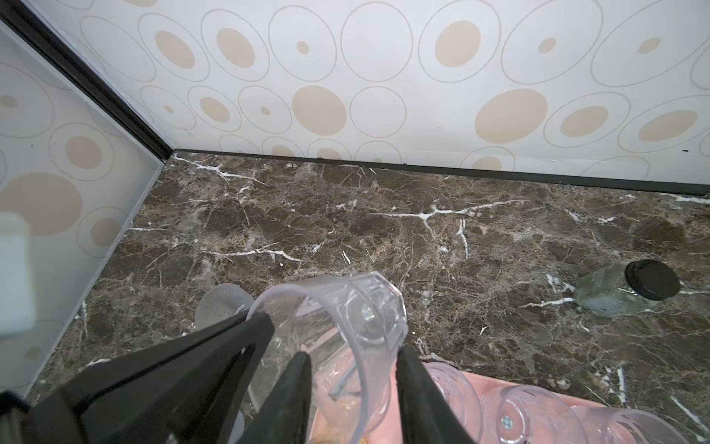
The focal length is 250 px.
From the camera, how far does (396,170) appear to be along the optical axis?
51.6 centimetres

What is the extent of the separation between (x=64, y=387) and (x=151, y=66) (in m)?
0.541

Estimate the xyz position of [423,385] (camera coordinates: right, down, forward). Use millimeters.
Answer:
(20, 46, 73)

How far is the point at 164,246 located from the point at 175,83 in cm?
29.6

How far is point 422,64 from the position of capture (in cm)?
37.1

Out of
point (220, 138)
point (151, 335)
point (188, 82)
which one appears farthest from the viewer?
point (220, 138)

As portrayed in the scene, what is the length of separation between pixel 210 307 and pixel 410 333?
0.299m

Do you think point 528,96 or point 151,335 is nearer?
point 528,96

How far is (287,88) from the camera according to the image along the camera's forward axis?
44.5cm

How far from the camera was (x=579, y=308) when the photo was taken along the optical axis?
14.60 inches

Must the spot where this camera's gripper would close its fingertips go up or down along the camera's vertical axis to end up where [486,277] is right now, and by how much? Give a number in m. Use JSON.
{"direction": "down", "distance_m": 0.037}

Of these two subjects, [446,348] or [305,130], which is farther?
[305,130]

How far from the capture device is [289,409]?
0.219ft

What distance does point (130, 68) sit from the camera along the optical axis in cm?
46.0

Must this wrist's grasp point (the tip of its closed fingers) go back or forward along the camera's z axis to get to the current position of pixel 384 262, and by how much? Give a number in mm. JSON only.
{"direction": "forward", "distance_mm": 339}

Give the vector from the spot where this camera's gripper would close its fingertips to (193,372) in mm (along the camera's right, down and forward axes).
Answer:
(-68, 11, 12)

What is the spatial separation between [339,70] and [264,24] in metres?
0.120

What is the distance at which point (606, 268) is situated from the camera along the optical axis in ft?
1.097

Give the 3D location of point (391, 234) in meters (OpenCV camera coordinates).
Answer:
(0.067, 0.025, 0.455)

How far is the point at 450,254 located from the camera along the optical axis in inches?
16.82

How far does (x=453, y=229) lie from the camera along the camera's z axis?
445 mm

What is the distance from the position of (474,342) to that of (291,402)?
0.375 meters

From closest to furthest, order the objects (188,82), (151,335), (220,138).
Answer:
(151,335)
(188,82)
(220,138)

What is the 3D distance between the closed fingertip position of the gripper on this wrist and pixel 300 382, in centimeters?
2.4

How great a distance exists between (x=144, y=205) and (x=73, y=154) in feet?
0.453

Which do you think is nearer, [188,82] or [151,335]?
[151,335]

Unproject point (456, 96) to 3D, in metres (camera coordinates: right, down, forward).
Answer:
(0.165, -0.187, 0.405)
